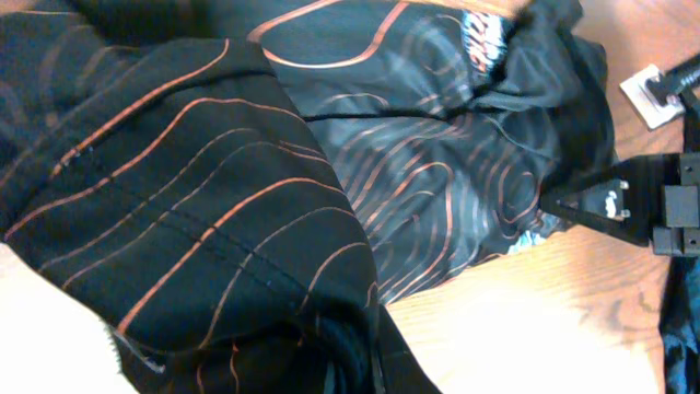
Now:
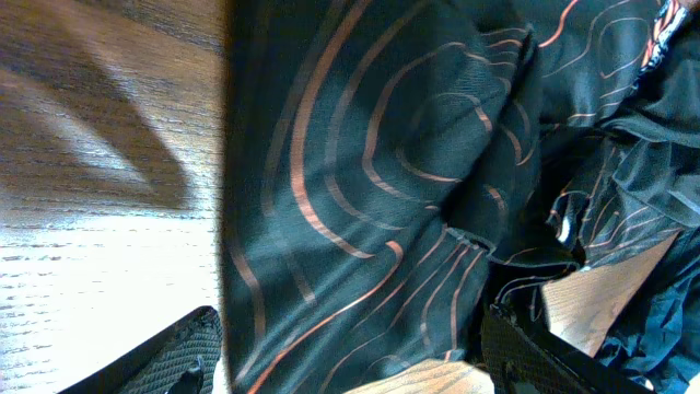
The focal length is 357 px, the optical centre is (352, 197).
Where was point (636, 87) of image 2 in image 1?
[489, 76]
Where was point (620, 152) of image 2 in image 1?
[490, 122]
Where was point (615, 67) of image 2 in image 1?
[445, 63]
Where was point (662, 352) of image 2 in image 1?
out of view
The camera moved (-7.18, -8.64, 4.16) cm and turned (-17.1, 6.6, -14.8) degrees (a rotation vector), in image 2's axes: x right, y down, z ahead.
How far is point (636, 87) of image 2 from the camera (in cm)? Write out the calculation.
Match in image 1: (489, 76)
Lens distortion: small
Corrected for the turn = (489, 76) rotated by (17.1, -6.6, 14.8) degrees = (503, -9)
Disparity in x = 503 - 636 = -133 px
Pixels from centre = 503 - 352 = 151 px
Depth = (focal length × move right - pixels from centre × move ahead) / disparity = (357 × (-7.18) - 151 × 4.16) / (-133) = (-2563.26 - 628.16) / (-133) = -3191.42 / (-133) = 24.0 cm
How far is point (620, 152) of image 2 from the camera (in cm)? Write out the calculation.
Match in image 1: (490, 122)
Lens distortion: small
Corrected for the turn = (490, 122) rotated by (17.1, -6.6, 14.8) degrees = (485, 44)
Disparity in x = 485 - 620 = -135 px
Pixels from centre = 485 - 352 = 133 px
Depth = (focal length × move right - pixels from centre × move ahead) / disparity = (357 × (-7.18) - 133 × 4.16) / (-135) = (-2563.26 - 553.28) / (-135) = -3116.54 / (-135) = 23.1 cm
